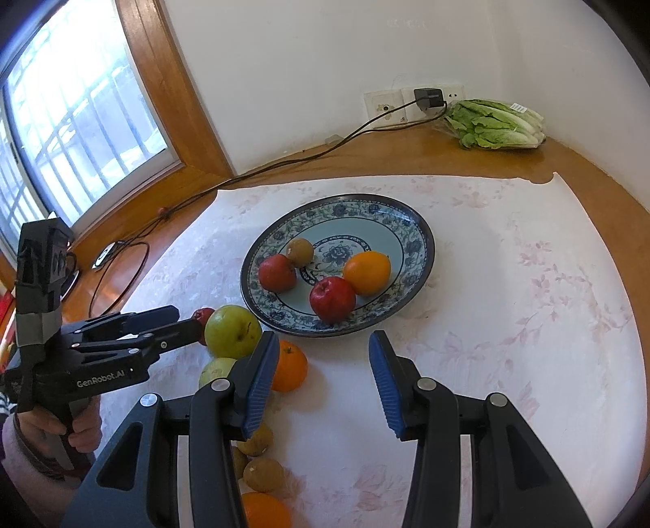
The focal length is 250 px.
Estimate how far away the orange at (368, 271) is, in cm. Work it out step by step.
Actual size ~ 3.2 cm
Edge pixels: (355, 255), (382, 288)
Size in pixels = sqrt((382 - 355)**2 + (288 - 255)**2) = 43 px
Depth = focal length * actual size / size in pixels = 250 * 3.2 / 43 = 18.6 cm
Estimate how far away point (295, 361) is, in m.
0.152
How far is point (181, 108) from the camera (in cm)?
37.0
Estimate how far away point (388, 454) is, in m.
0.116
